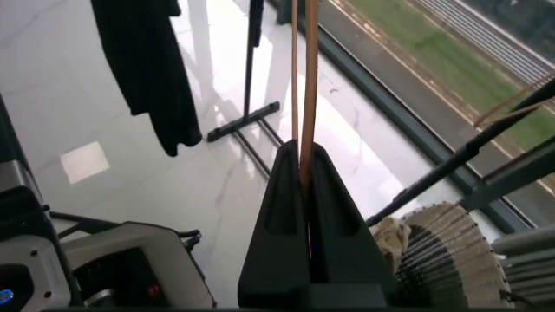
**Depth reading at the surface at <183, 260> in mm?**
808

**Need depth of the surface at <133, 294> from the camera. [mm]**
784

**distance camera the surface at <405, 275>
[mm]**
982

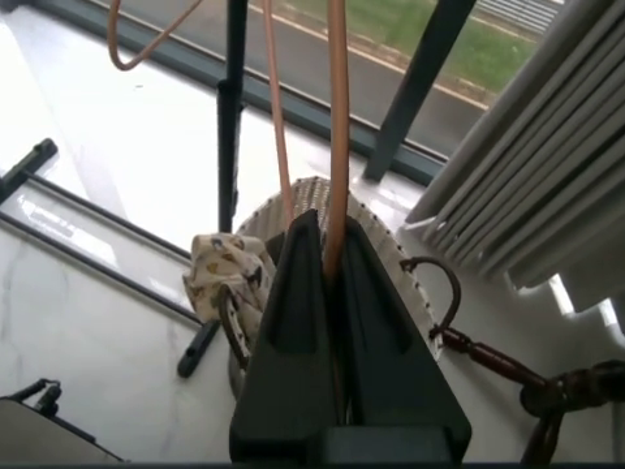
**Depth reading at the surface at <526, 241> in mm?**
1121

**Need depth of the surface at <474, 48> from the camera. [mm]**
1087

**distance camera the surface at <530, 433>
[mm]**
1112

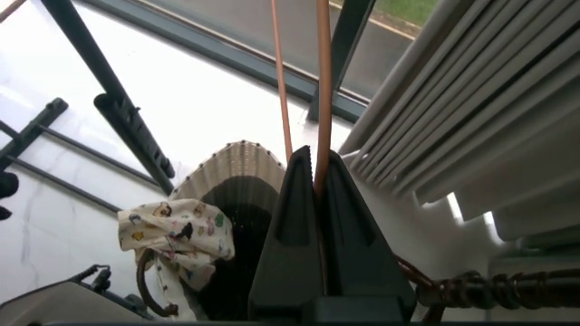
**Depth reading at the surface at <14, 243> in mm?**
956

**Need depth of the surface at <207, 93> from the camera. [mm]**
1266

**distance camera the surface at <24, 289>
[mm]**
905

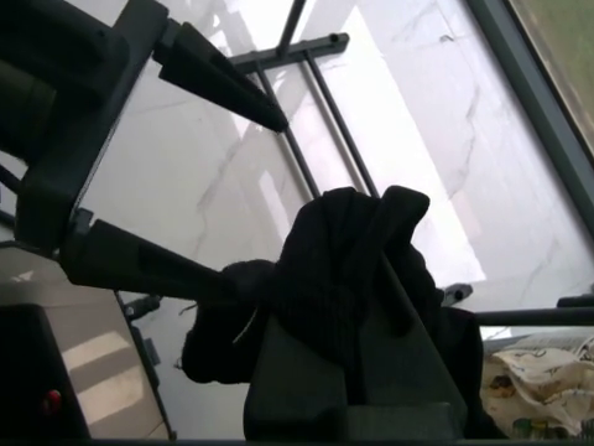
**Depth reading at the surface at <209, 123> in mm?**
940

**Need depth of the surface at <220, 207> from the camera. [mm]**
897

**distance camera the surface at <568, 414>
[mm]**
432

